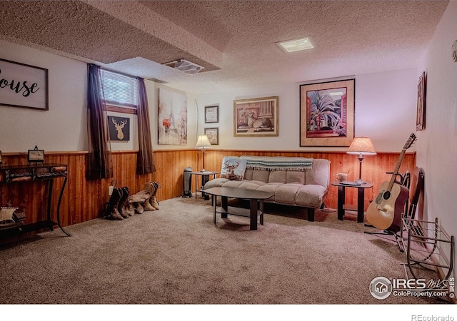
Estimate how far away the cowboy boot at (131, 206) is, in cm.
412.5
